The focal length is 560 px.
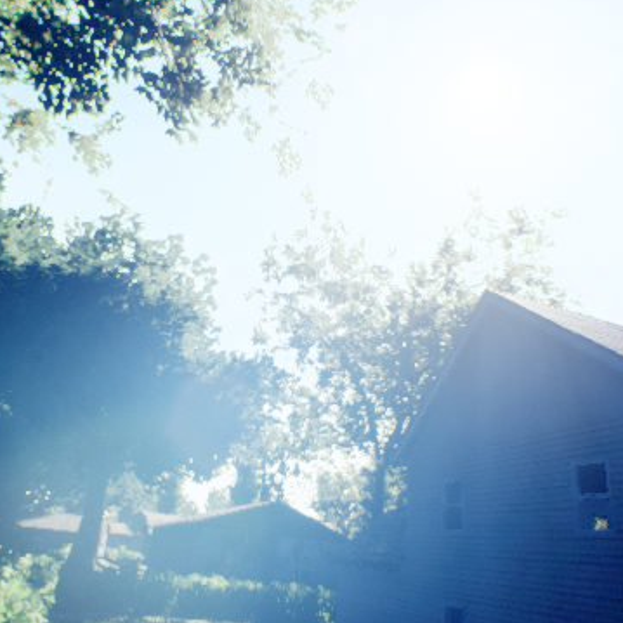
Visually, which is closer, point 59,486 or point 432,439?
point 432,439

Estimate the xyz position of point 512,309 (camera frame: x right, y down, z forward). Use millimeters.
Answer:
(5475, 26, 15731)

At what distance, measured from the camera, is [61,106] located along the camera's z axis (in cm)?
894

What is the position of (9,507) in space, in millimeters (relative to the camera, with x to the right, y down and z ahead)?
(-14687, 9560, 25393)

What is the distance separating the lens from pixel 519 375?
613 inches

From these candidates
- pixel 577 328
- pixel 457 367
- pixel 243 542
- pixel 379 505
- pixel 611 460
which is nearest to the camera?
pixel 611 460

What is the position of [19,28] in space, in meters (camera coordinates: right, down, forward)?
(-3.93, -3.75, 7.46)

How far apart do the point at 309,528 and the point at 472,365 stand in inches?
919

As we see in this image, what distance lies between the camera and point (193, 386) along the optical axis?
1556 inches

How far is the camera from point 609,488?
12.1 metres

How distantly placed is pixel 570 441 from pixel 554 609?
3.83 meters

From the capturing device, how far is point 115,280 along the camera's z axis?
41072mm

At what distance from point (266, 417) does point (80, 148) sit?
29.9 m

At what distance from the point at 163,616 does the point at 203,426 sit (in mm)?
14725

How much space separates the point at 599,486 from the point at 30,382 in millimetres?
36132

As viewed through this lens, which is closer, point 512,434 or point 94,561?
point 512,434

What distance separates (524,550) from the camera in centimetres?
1378

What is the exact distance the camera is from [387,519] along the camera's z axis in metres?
23.3

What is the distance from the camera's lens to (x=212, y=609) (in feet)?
92.4

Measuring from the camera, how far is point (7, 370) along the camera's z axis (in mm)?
39627

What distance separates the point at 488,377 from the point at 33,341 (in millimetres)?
31573

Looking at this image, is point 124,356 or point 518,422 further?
point 124,356

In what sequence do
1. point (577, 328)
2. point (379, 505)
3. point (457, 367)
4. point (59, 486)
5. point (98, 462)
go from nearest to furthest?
point (577, 328) < point (457, 367) < point (379, 505) < point (98, 462) < point (59, 486)
